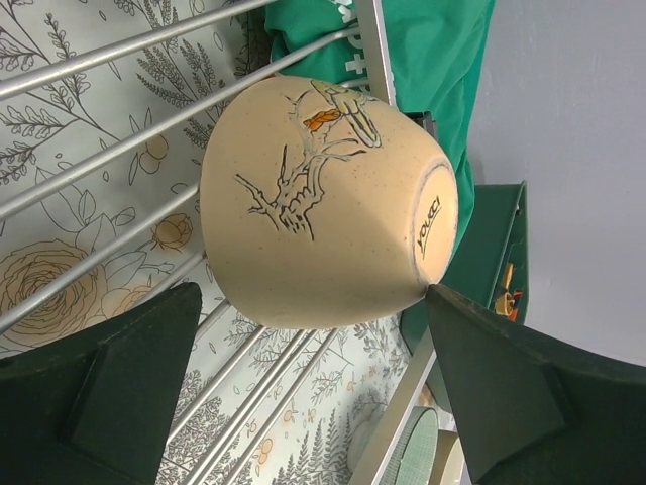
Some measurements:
Q1. Would the rack at (32,80) get closer to the centre if the camera's view shifted right?
A1. no

Q2. The rack at (32,80) would end up on which side, left or right, if the picture were turned through 180°?
A2. right

